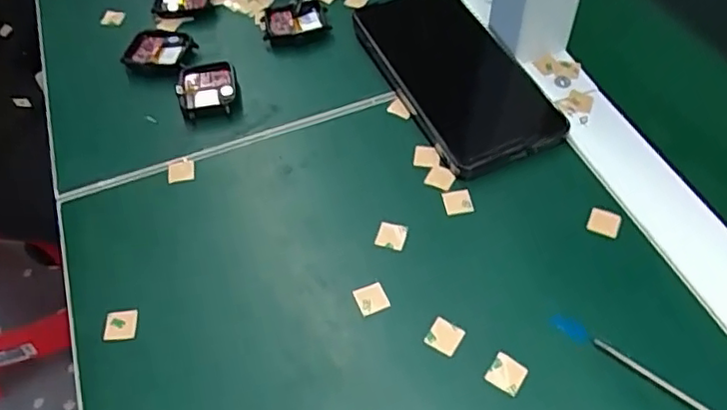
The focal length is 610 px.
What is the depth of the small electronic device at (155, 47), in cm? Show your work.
Endpoints: (126, 48), (198, 48)
Physical size ≈ 5.0 cm
Size in the image = 198 − 126 = 72 px
Depth = focal length × physical size ÷ size in the image = 610 × 5.0 ÷ 72 = 42.4 cm
